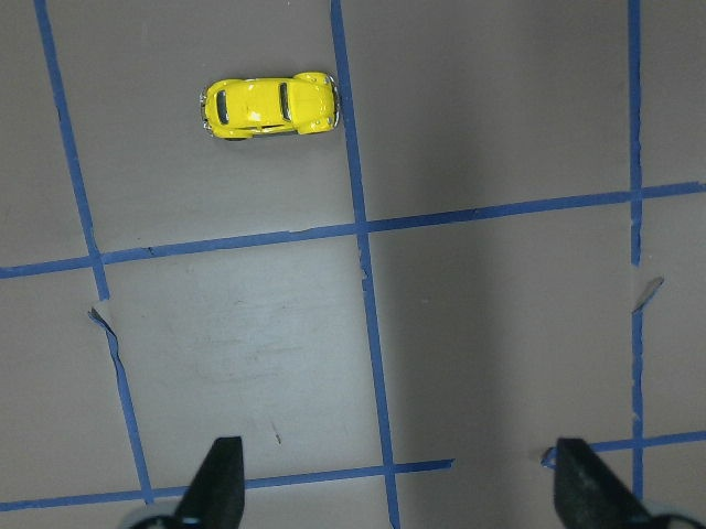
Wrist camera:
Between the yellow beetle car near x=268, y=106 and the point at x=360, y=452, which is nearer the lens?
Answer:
It's the yellow beetle car near x=268, y=106.
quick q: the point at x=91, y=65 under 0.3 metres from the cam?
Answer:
No.
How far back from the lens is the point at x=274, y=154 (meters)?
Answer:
That's 0.445 metres.
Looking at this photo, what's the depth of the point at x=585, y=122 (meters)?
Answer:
The point at x=585, y=122 sits about 0.436 metres away.
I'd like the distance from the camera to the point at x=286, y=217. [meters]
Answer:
0.456 metres.
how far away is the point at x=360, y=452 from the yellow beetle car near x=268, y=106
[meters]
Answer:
Best guess: 0.334 metres.
